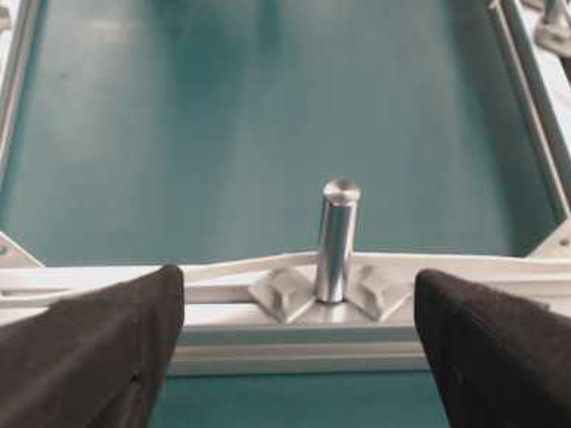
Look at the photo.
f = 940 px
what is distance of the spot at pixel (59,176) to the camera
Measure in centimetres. 42.2 cm.
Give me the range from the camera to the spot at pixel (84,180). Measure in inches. 16.6 in.
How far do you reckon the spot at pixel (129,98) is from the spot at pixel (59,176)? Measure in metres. 0.062 m.
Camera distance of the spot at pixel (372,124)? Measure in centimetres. 45.7 cm.
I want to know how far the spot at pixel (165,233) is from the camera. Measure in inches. 15.8 in.
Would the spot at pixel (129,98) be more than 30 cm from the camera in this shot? Yep.
